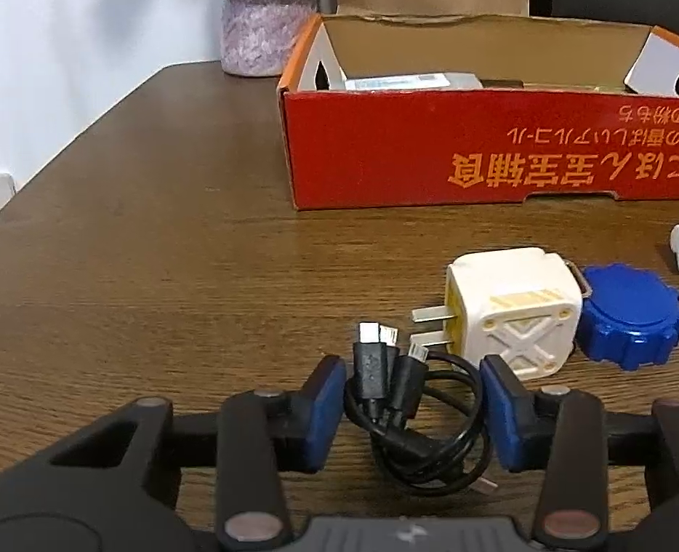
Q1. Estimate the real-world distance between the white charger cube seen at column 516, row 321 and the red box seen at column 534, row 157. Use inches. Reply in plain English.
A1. Roughly 5.5 in.

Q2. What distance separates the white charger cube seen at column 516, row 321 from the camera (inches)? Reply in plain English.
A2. Somewhere near 6.9 in.

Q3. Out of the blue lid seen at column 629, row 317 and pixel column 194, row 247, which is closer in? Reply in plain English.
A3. It looks like the blue lid seen at column 629, row 317 is nearer.

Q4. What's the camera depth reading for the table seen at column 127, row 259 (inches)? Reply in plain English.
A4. 11.1 in.

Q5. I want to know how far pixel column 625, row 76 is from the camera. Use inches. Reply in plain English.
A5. 17.9 in or so.

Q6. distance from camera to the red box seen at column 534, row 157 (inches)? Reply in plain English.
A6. Roughly 10.9 in.

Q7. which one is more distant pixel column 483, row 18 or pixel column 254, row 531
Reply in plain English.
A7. Pixel column 483, row 18 sits farther back.

